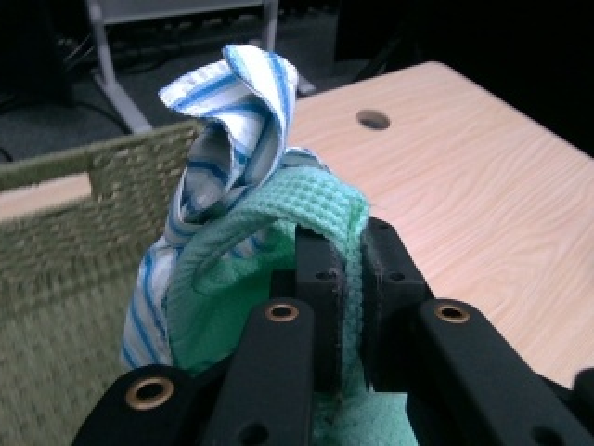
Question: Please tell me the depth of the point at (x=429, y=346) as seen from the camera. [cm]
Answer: Somewhere near 6.6 centimetres.

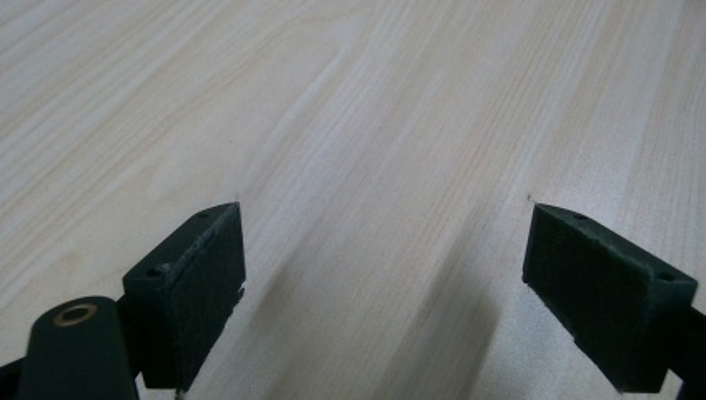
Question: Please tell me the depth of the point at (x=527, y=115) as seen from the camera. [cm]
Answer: Somewhere near 14.3 centimetres.

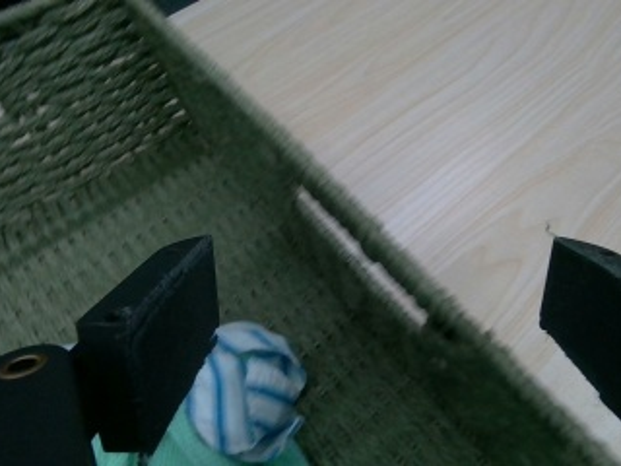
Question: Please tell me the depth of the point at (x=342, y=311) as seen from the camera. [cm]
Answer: Somewhere near 24.3 centimetres.

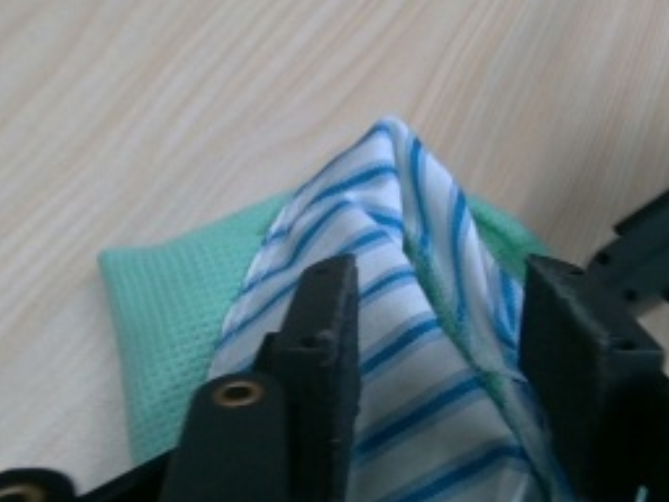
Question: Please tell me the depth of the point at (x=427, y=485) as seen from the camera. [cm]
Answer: Somewhere near 9.4 centimetres.

